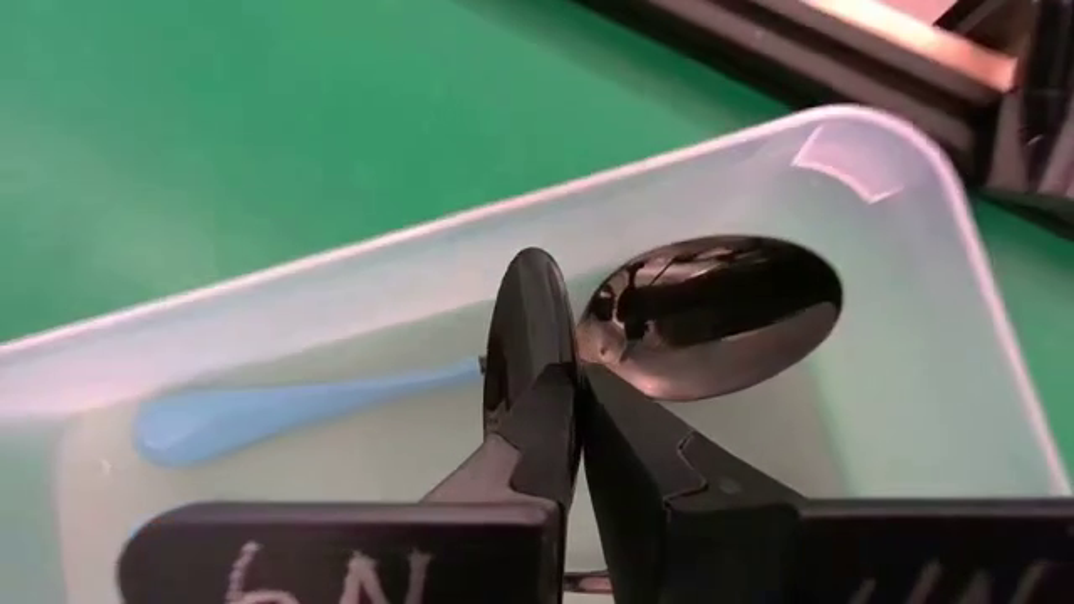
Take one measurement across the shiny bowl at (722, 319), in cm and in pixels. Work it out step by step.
Real size ≈ 3.8 cm
Edges: (693, 239), (724, 393)
Apparent size = sqrt((724 - 693)^2 + (393 - 239)^2) = 157 px
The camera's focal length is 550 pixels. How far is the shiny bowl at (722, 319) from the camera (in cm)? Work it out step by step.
Depth = focal length * real size / apparent size = 550 * 3.8 / 157 = 13.3 cm
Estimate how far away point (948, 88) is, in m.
0.154
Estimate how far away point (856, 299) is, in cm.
15.9
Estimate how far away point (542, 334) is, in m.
0.113
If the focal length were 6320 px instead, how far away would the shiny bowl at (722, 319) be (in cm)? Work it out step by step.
Depth = focal length * real size / apparent size = 6320 * 3.8 / 157 = 153.0 cm
